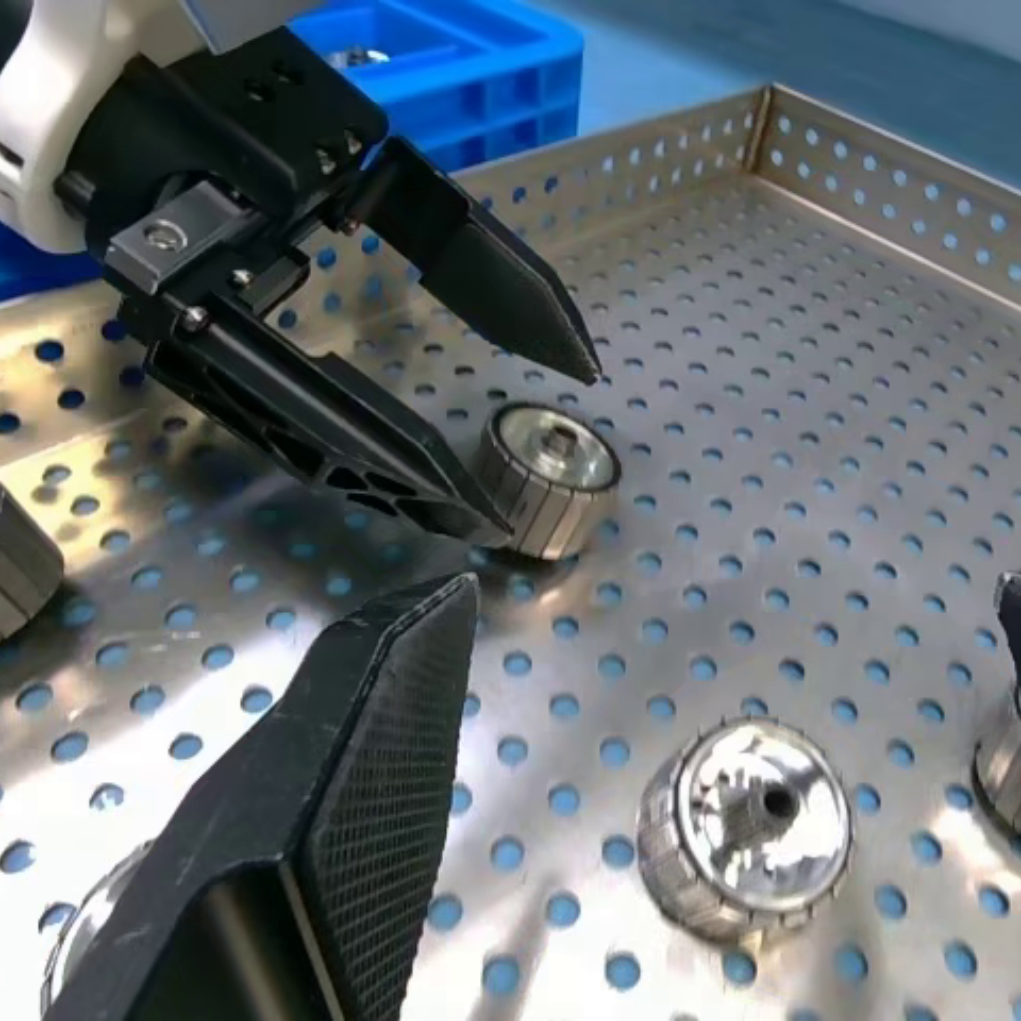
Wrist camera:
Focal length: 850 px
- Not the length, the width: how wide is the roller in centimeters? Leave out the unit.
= 4.1
